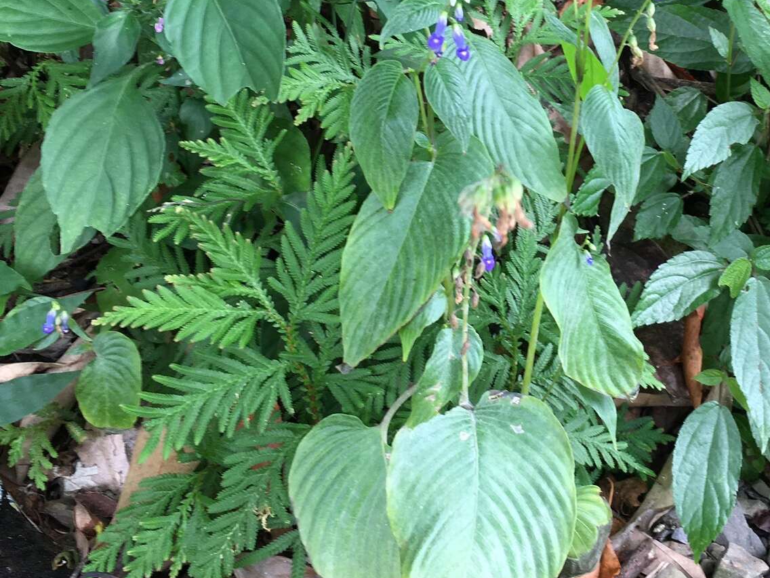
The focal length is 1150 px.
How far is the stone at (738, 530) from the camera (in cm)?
59.7
